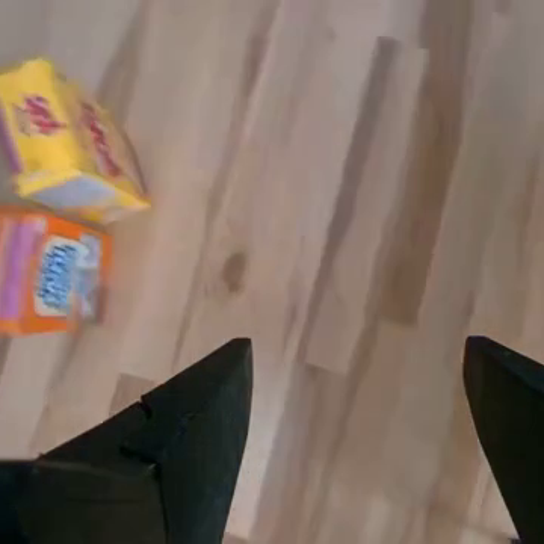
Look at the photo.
Question: Assuming the fingertips can cover 40 cm in a straight line, is the yellow box seen at (64,142) close enough for them to reach?
Answer: Yes.

Question: If the orange box seen at (30,259) moves to the left, does it get farther from the gripper?
Answer: Yes.

Question: To drag the orange box seen at (30,259) across to the yellow box seen at (64,142), does it go up or down in the image?
Answer: Up.

